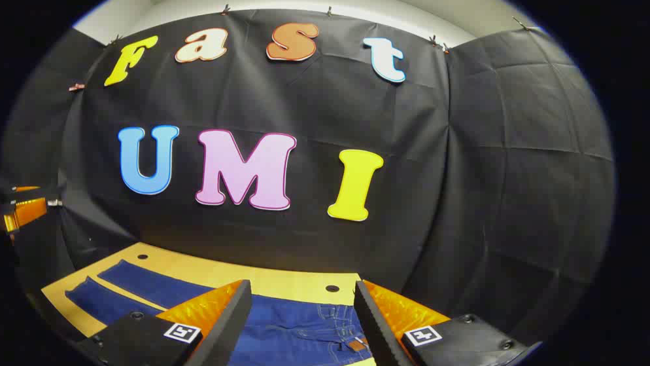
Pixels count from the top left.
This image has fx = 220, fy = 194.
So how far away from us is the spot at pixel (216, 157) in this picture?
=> 680 millimeters
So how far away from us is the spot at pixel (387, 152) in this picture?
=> 787 millimeters
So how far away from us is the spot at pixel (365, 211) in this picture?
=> 806 millimeters
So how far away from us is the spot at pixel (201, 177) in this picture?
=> 688 millimeters
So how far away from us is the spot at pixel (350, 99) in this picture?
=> 738 millimeters
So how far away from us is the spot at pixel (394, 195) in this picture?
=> 809 millimeters
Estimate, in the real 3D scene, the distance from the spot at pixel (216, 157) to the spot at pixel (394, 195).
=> 703 millimeters
